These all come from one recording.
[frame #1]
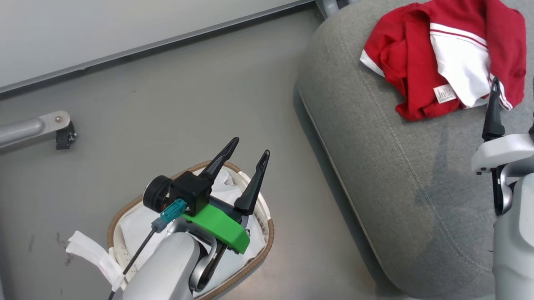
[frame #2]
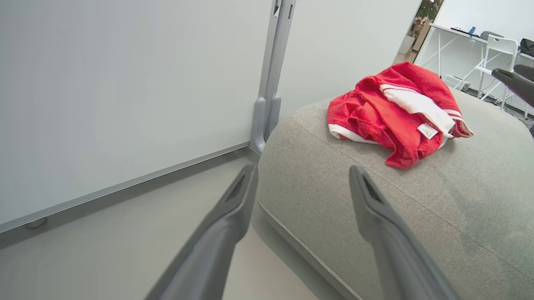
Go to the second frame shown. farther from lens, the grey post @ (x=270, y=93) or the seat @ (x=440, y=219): the grey post
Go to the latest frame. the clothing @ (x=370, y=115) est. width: 0.19 m
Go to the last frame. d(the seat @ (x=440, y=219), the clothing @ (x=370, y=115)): 0.18 m
